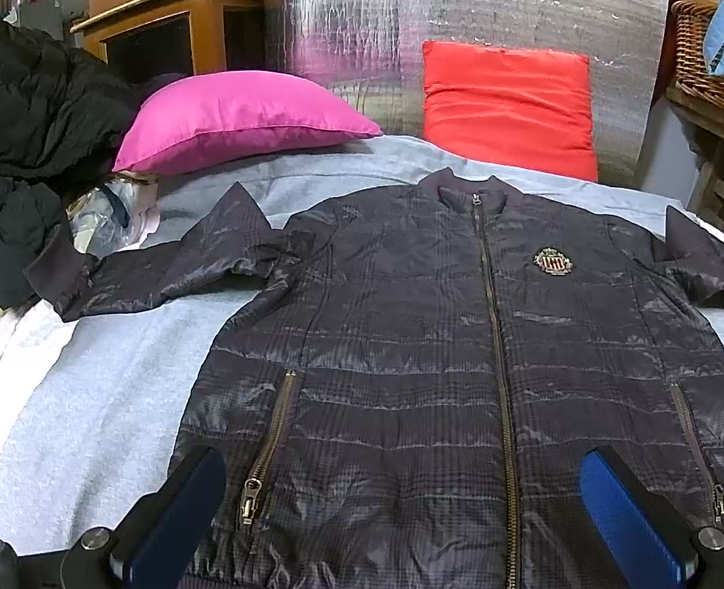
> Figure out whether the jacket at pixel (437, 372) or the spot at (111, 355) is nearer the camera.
The jacket at pixel (437, 372)
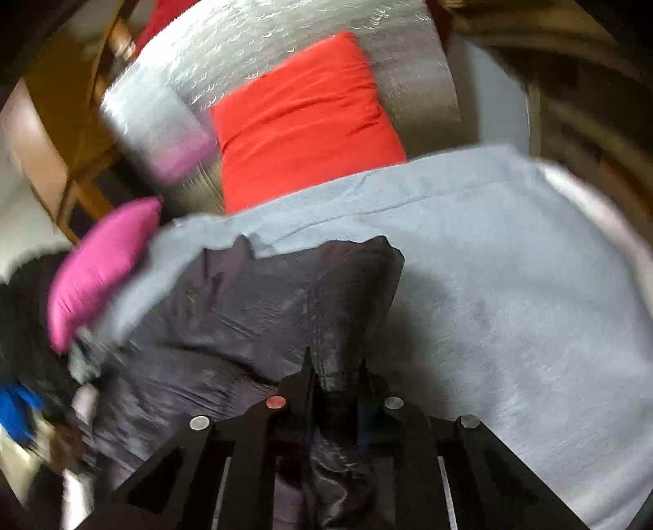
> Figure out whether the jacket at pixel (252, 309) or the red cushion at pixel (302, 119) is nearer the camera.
The jacket
